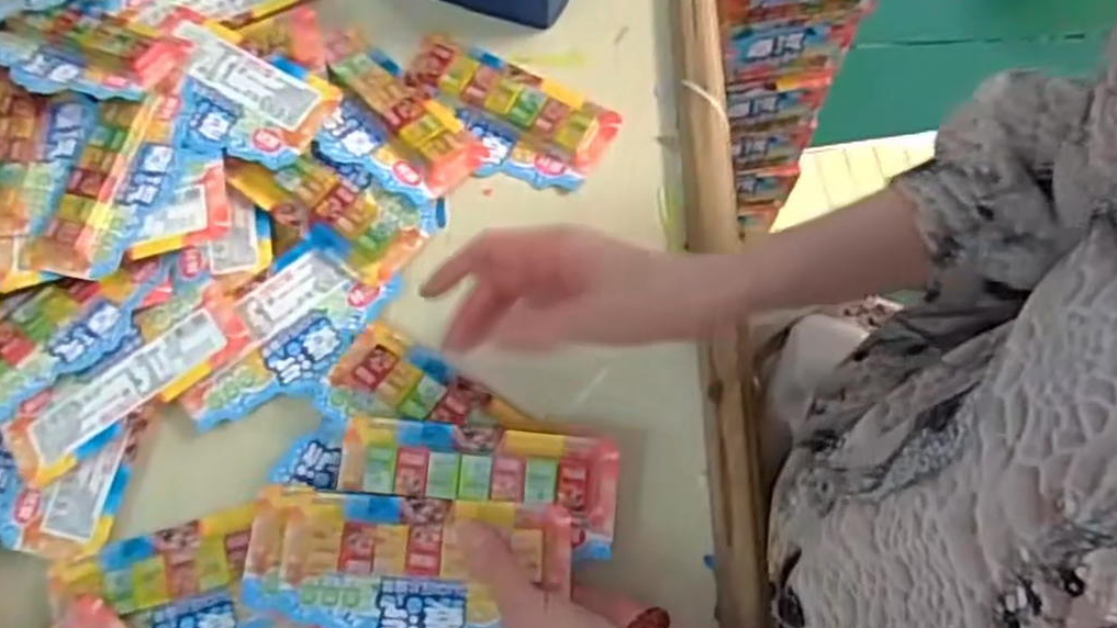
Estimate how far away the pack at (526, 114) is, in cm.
53.6
